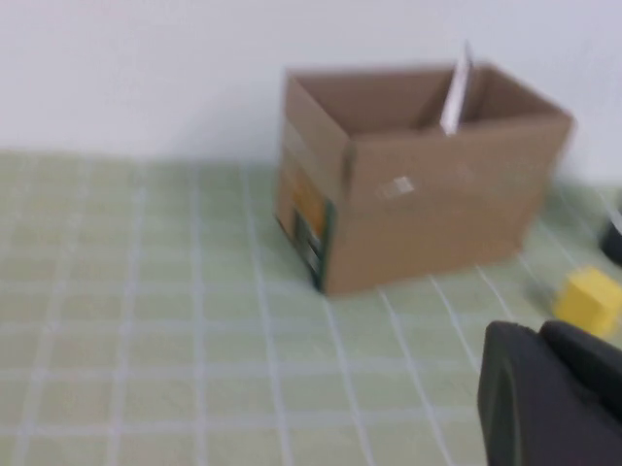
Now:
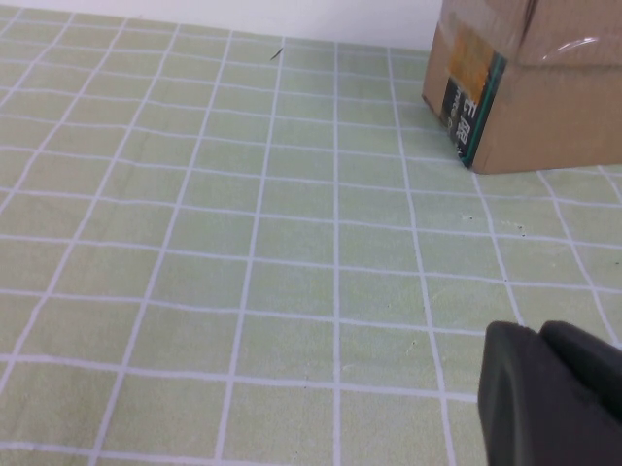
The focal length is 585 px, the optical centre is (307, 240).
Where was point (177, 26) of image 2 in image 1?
[30, 154]
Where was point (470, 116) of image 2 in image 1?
[316, 247]
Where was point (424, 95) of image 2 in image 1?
[276, 216]
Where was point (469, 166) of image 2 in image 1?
[321, 290]
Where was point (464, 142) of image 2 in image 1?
[314, 270]
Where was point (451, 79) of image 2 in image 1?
[296, 209]
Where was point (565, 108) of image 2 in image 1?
[395, 240]
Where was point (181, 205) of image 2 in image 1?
[37, 371]
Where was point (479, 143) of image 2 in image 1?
[326, 274]
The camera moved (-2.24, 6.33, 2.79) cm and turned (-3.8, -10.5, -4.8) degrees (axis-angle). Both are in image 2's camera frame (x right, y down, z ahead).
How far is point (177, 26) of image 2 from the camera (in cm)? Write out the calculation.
Same point in image 1: (30, 154)
Lens distortion: small
With the camera's turn undone = (30, 154) rotated by (3.8, 10.5, 4.8) degrees = (158, 103)
Parallax in y = 103 - 26 = 77 px
Pixels from centre = 103 - 240 = -137 px
Depth = (focal length * move down - pixels from centre * move ahead) / parallax = (585 * 6.33 - (-137) * 2.79) / 77 = (3703.05 - (-382.23)) / 77 = 4085.28 / 77 = 53.1 cm
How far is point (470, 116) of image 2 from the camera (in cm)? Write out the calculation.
Same point in image 1: (316, 247)
Lens distortion: small
With the camera's turn undone = (316, 247) rotated by (3.8, 10.5, 4.8) degrees = (426, 213)
Parallax in y = 213 - 116 = 97 px
Pixels from centre = 213 - 240 = -27 px
Depth = (focal length * move down - pixels from centre * move ahead) / parallax = (585 * 6.33 - (-27) * 2.79) / 97 = (3703.05 - (-75.33)) / 97 = 3778.38 / 97 = 39.0 cm
